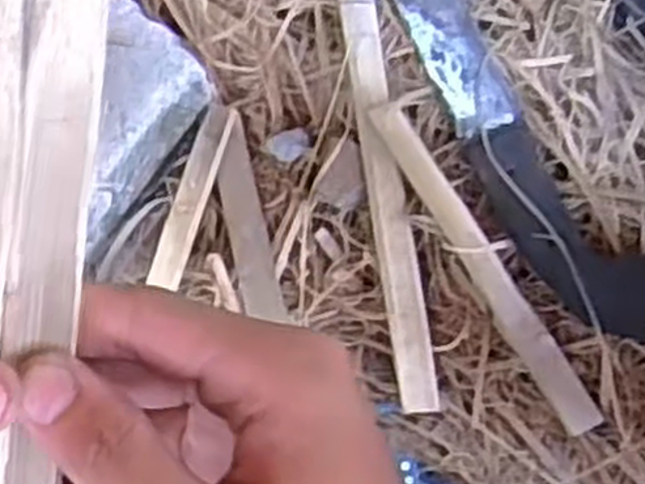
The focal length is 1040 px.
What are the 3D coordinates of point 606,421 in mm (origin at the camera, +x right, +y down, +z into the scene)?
(154, 97, 573)

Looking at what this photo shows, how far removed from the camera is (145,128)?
594 millimetres

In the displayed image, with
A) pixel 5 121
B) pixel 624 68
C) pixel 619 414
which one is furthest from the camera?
pixel 624 68

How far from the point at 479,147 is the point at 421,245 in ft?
0.219

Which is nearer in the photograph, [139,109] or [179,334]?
[179,334]

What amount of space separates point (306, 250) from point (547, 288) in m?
0.140

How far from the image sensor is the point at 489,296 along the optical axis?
596 millimetres

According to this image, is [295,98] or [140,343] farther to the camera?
[295,98]

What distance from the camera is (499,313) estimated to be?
592 mm

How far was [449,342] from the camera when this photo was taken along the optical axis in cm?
59.3

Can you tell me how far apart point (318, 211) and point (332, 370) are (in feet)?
1.270

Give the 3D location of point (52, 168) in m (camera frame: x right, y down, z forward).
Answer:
(-0.066, -0.018, 0.249)

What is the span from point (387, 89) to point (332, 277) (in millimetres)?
120

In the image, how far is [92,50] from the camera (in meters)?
0.249

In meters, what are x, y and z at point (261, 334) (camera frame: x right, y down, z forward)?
(-0.015, 0.022, 0.251)

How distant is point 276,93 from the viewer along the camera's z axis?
0.653m

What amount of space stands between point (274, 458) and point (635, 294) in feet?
1.314

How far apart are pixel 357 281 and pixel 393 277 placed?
26mm

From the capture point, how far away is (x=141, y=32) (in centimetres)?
60.9

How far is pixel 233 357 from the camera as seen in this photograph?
251 mm

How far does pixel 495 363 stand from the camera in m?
0.595

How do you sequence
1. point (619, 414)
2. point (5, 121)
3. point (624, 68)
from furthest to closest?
1. point (624, 68)
2. point (619, 414)
3. point (5, 121)

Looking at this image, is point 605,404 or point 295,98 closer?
point 605,404
